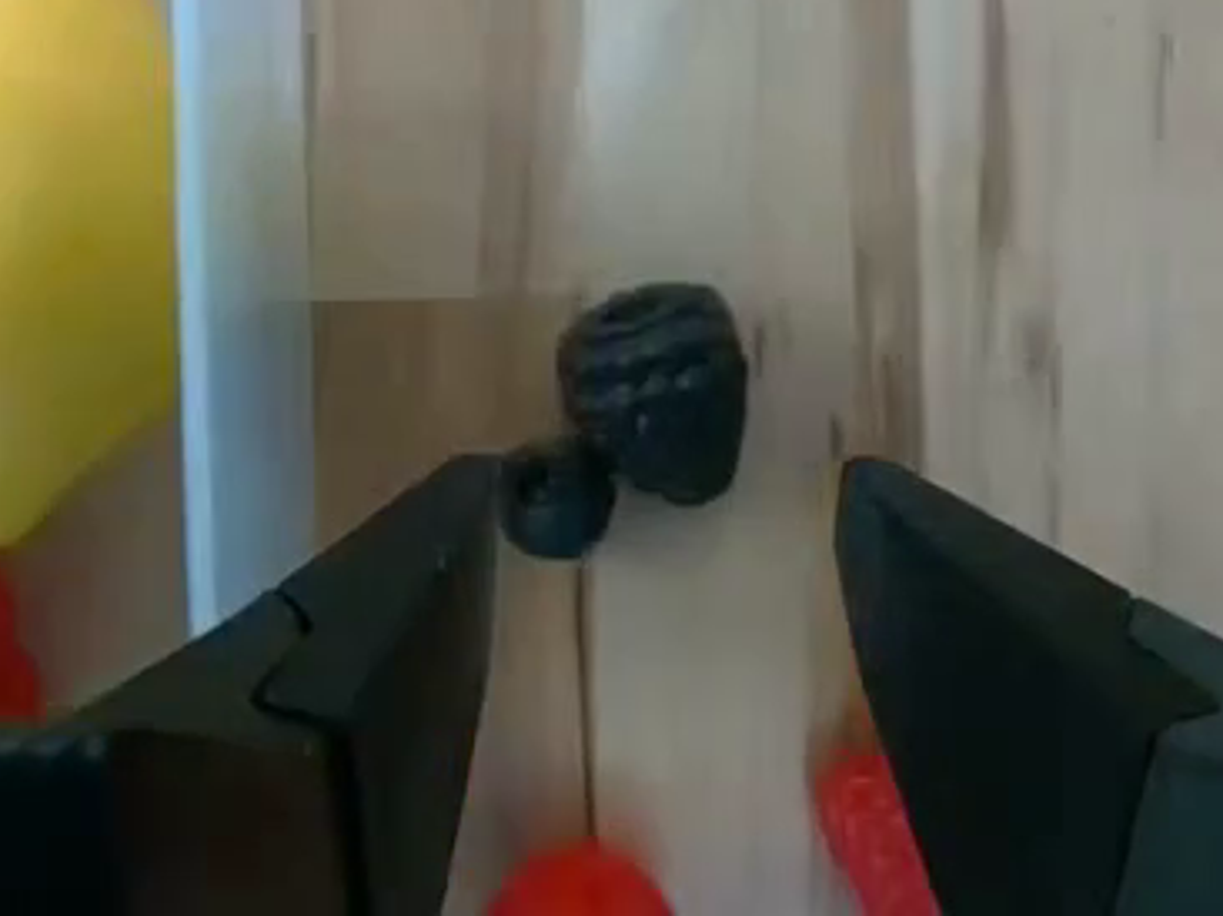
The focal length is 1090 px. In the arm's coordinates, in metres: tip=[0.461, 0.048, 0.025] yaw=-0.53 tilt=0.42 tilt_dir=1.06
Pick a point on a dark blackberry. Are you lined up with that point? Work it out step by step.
Dark blackberry: at (653, 386)
Going straight down, the gripper lands at: (678, 500)
Gap right in the image ≈ -0.003 m
Gap up in the image ≈ 0.013 m
Image right, in the arm's axes = (cos(yaw), sin(yaw)) = (cos(-0.53), sin(-0.53)) = (0.863, -0.506)
Image up, in the arm's axes = (-sin(yaw), cos(yaw)) = (0.506, 0.863)
Move = gap right * image right + gap up * image up = -0.003 * (0.863, -0.506) + 0.013 * (0.506, 0.863) = (0.004, 0.013) m
Goal = tip + move = (0.461, 0.048) + (0.004, 0.013) = (0.465, 0.061) m
Length of the move = sqrt(0.004^2 + 0.013^2) = 0.014 m
Lined up (within 0.02 m)? 0.014 < 0.02, so yes
